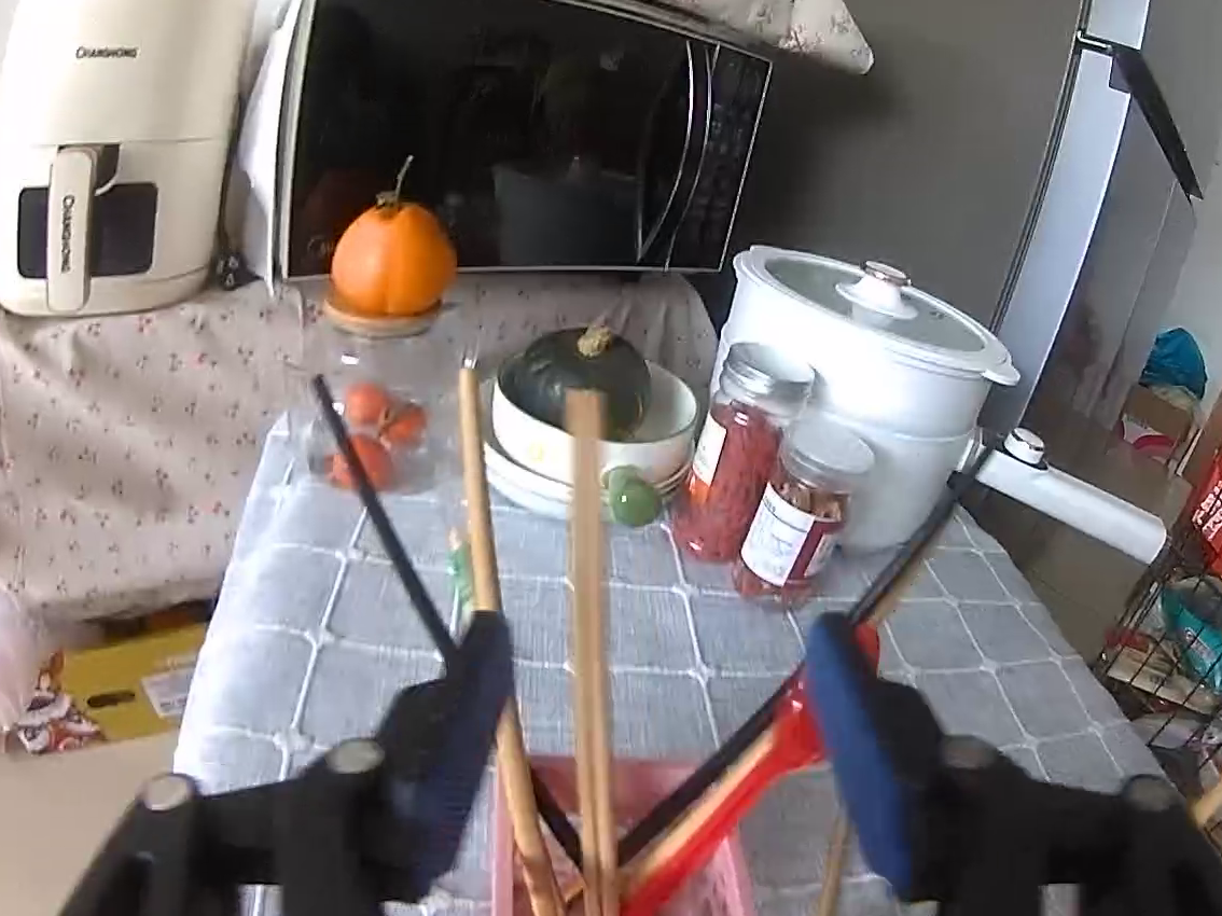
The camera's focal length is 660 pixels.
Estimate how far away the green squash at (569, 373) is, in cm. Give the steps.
True size ≈ 10.2 cm
Edge pixels: (510, 360), (648, 392)
Apparent size = √((648 - 510)² + (392 - 360)²) = 142 px
Distance from the camera = focal length · true size / apparent size = 660 · 10.2 / 142 = 47.4 cm
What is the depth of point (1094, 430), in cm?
101.5
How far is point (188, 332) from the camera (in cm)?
43.3
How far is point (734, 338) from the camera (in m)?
0.50
